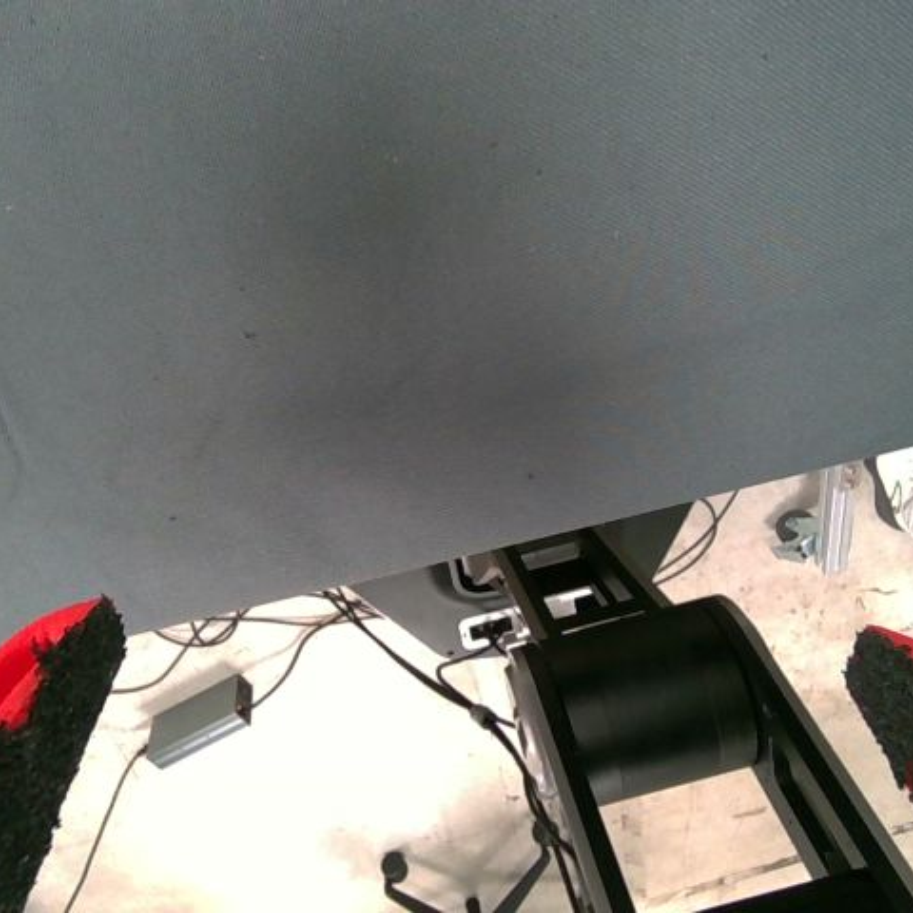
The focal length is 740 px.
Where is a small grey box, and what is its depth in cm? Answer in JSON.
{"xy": [206, 718], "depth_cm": 138.3}
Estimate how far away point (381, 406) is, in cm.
20.9
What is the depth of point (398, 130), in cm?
17.3
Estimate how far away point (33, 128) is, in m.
0.16
